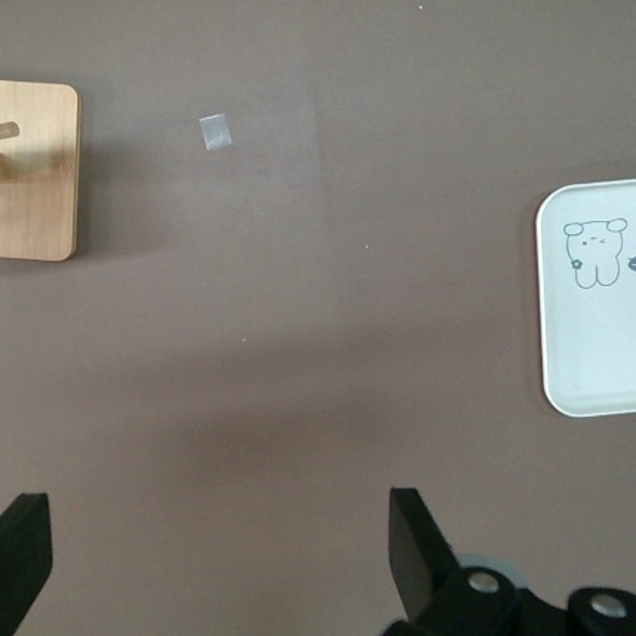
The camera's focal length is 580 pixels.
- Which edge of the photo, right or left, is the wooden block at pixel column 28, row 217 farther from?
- Right.
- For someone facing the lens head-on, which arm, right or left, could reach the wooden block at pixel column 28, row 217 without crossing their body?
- Right.
